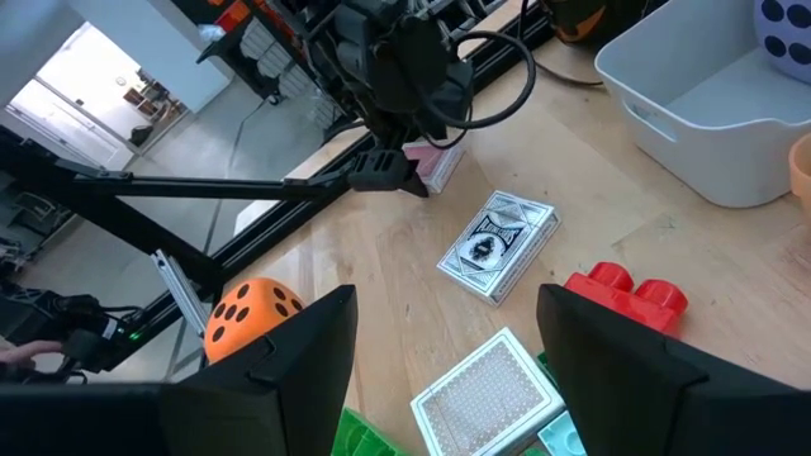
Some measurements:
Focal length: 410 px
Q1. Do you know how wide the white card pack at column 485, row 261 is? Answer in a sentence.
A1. Edge to edge, the white card pack at column 485, row 261 spans 91 mm.

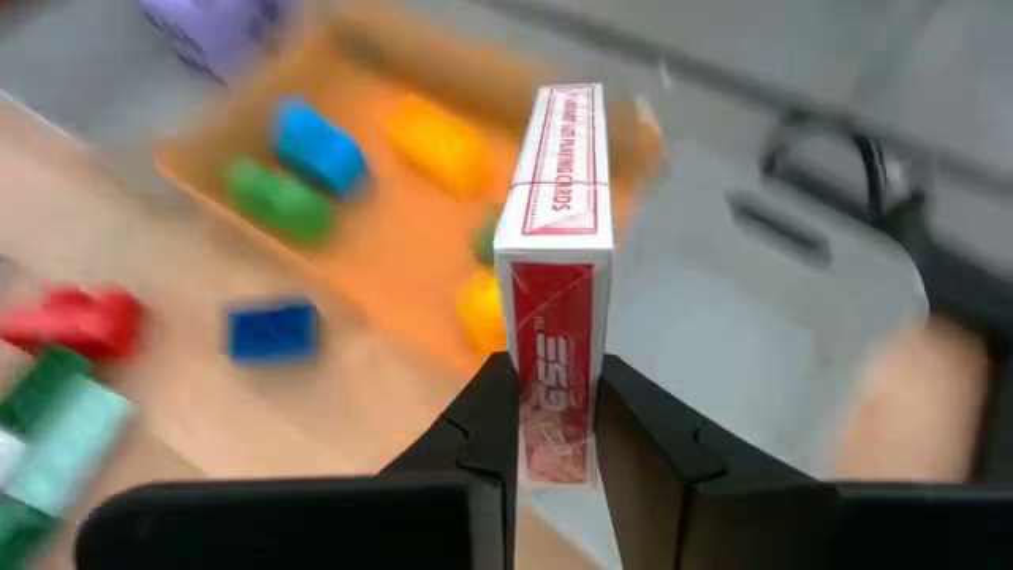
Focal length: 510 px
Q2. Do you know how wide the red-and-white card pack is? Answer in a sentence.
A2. Edge to edge, the red-and-white card pack spans 17 mm.

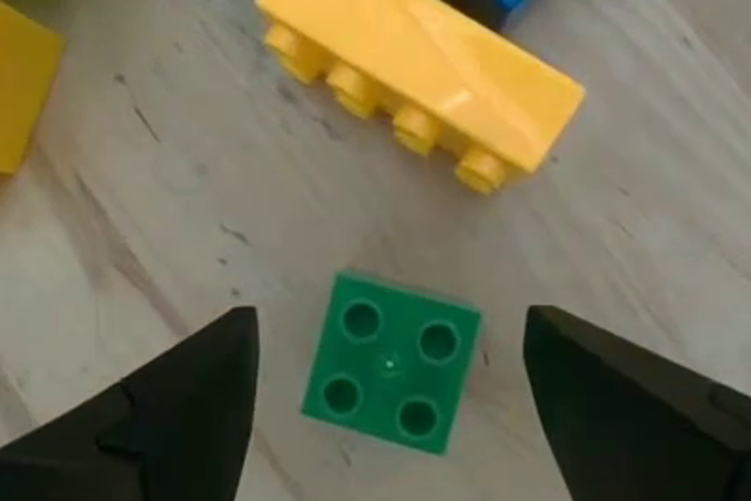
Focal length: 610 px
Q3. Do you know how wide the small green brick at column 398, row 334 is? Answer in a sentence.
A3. Edge to edge, the small green brick at column 398, row 334 spans 31 mm.

